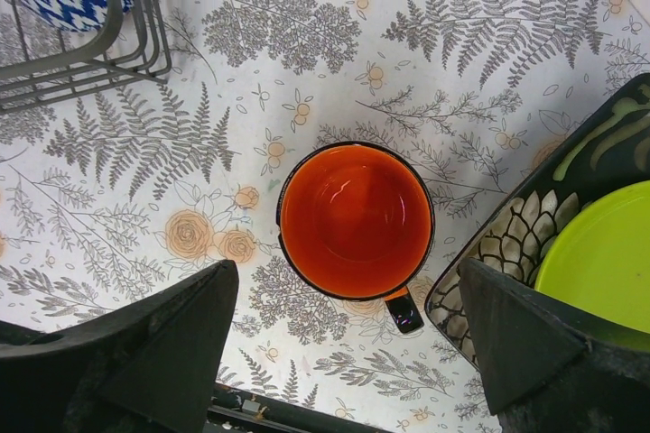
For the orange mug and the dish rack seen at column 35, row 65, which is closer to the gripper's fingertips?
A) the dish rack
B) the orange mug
B
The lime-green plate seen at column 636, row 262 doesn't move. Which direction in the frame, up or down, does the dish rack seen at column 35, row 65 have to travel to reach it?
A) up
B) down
B
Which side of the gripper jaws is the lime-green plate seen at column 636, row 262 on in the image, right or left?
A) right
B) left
A
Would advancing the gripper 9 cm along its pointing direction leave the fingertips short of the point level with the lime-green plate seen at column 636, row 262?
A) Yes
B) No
B
